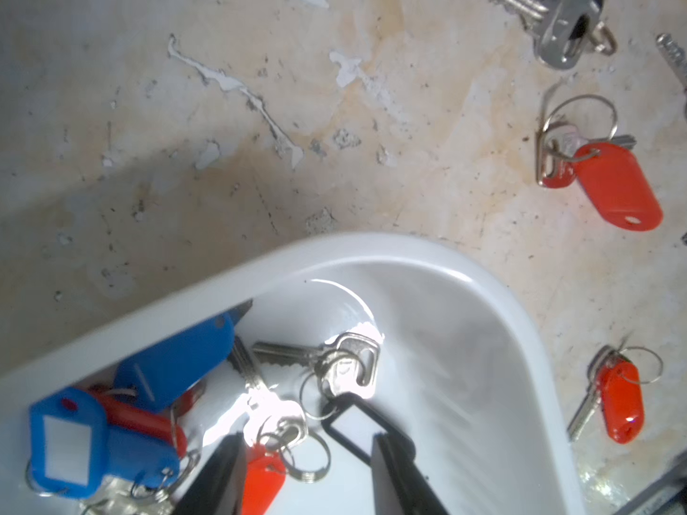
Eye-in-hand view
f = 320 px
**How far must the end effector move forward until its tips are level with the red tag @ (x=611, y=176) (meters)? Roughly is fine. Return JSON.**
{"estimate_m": 0.07}

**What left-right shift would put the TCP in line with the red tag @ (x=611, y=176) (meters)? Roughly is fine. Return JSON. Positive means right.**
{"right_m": 0.12}

